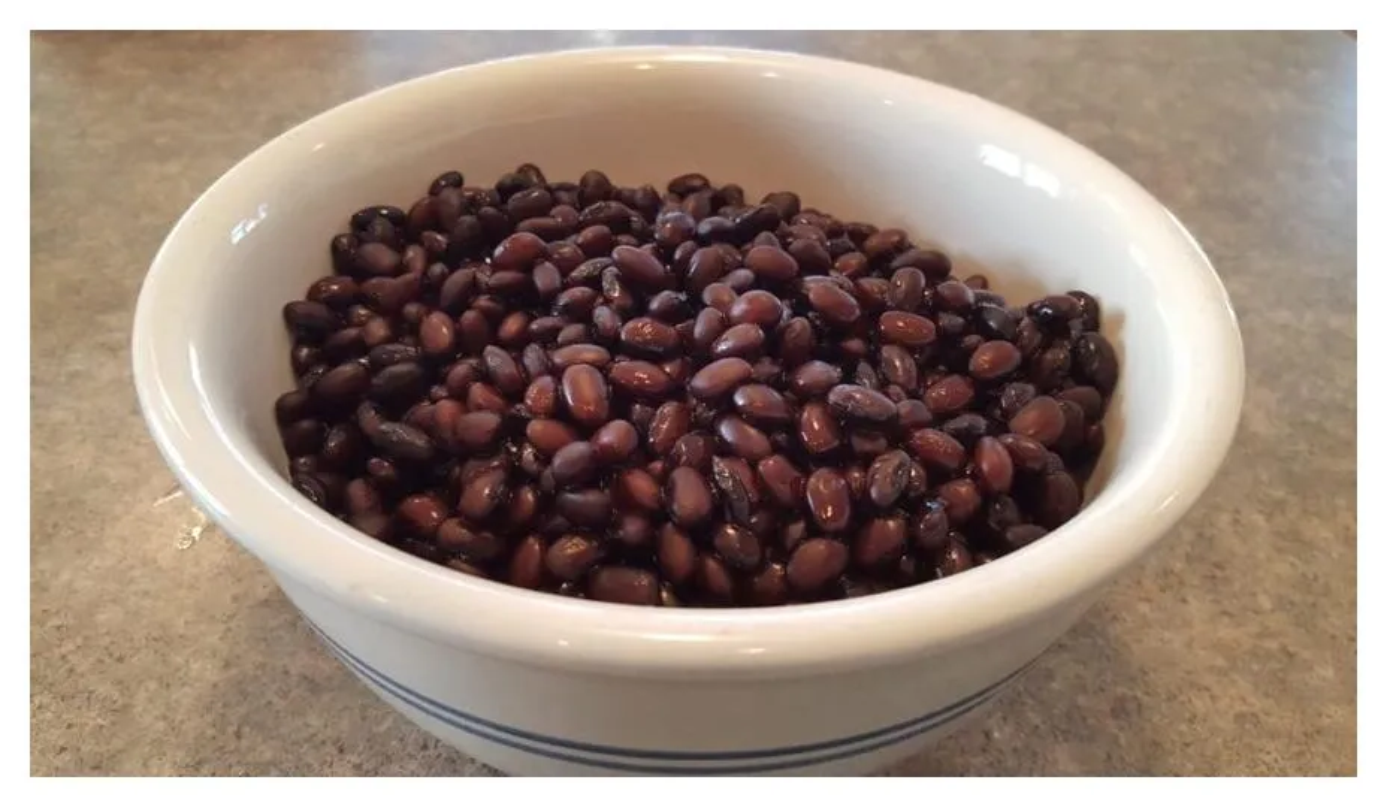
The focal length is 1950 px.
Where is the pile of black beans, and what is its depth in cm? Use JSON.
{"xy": [682, 392], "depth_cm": 39.3}
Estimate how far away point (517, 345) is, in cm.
41.1
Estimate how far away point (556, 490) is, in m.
0.372
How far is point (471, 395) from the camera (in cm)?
39.0
